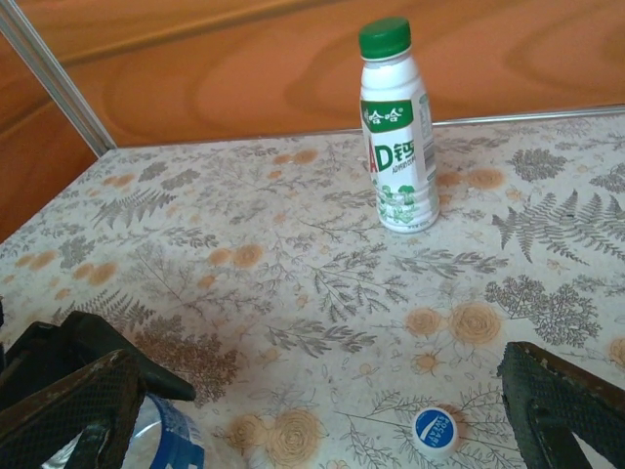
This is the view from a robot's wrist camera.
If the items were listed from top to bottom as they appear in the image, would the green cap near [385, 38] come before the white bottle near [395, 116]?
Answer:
yes
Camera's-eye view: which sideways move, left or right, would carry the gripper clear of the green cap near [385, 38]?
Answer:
left
